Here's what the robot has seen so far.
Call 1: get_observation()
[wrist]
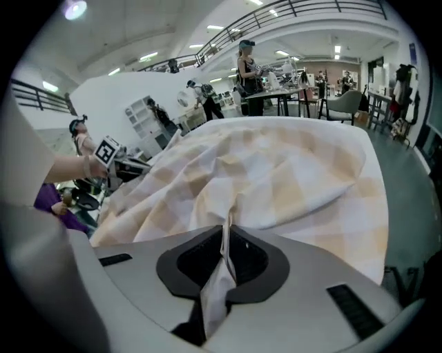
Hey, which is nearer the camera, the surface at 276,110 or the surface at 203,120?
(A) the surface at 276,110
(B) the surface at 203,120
A
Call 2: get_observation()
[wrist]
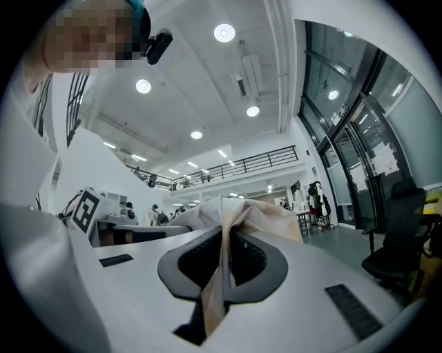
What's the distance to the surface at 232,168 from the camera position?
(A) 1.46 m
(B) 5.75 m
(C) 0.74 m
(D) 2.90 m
B
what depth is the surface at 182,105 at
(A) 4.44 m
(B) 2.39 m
A
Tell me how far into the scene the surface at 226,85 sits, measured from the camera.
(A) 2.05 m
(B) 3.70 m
B
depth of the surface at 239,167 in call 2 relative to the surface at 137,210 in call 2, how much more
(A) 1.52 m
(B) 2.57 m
B
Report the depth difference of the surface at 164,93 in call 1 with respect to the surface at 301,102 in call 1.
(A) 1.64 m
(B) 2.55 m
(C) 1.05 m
C
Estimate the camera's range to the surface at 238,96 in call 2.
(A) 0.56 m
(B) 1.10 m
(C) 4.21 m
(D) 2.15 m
C
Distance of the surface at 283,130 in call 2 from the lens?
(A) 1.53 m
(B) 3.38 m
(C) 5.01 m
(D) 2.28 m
C
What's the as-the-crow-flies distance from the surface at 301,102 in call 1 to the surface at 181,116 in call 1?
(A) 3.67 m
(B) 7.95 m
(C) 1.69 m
A
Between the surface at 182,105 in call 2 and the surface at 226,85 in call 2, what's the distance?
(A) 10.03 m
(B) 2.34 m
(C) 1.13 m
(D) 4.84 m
B
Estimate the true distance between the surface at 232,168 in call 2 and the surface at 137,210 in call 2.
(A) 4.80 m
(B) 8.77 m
A
